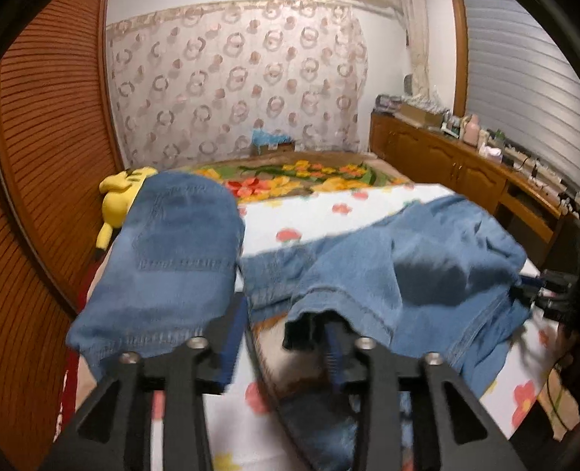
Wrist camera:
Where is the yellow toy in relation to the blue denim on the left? The yellow toy is next to the denim, partly behind it.
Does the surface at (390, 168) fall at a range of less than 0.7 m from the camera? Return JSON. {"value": false}
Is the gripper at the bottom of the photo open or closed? It is open.
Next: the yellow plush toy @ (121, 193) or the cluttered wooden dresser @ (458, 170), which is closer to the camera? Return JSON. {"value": "yellow plush toy"}
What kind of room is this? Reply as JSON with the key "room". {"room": "bedroom"}
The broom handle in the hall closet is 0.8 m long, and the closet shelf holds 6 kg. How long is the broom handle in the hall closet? 0.8 m
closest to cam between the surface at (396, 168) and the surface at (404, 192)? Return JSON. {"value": "surface at (404, 192)"}
